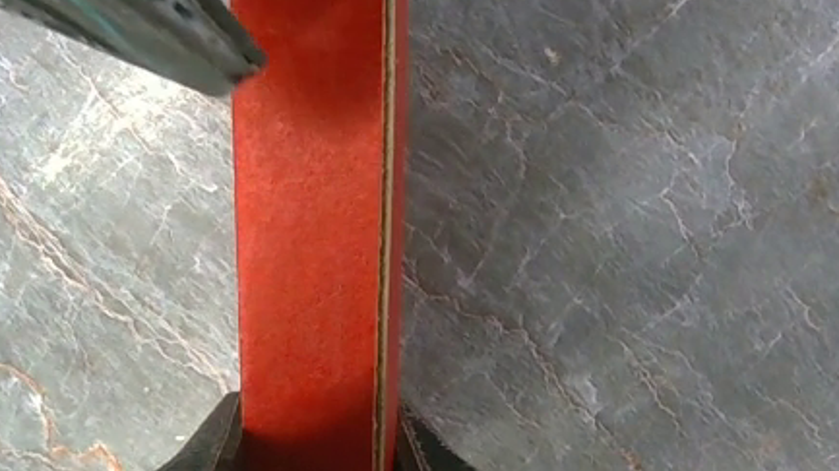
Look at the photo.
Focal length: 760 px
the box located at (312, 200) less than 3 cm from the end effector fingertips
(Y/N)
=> N
